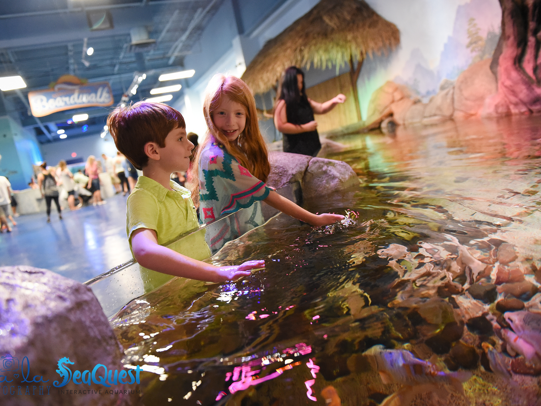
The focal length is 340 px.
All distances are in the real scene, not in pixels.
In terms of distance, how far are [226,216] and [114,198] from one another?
1190 cm

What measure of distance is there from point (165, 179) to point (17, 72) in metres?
9.28

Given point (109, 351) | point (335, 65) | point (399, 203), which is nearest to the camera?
point (109, 351)

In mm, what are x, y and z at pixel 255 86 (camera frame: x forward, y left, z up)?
(9563, 420, 3265)

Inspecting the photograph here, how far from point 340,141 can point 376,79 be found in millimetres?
1642

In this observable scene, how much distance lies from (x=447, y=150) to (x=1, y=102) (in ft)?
27.5

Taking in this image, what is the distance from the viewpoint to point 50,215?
8.21 m

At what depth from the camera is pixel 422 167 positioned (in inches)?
119

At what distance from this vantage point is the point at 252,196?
1584 millimetres

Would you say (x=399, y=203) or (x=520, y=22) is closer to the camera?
(x=399, y=203)

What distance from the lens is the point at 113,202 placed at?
10.2 m

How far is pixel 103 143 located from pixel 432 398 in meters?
24.8

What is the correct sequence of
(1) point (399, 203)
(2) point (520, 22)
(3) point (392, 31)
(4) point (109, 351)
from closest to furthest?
(4) point (109, 351) < (1) point (399, 203) < (2) point (520, 22) < (3) point (392, 31)

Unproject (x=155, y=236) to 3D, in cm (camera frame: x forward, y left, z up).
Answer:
(108, 37, -11)

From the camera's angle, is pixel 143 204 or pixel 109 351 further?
pixel 143 204

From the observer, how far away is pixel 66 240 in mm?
5032

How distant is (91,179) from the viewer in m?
10.5

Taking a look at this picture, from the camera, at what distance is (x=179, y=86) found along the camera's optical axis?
15.0m

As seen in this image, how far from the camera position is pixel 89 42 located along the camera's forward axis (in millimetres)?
9669

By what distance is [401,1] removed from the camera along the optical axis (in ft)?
23.0

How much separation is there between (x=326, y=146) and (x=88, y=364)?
599cm

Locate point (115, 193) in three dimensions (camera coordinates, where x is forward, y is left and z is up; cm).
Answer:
(1419, 650, 40)

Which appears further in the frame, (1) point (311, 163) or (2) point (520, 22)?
(2) point (520, 22)
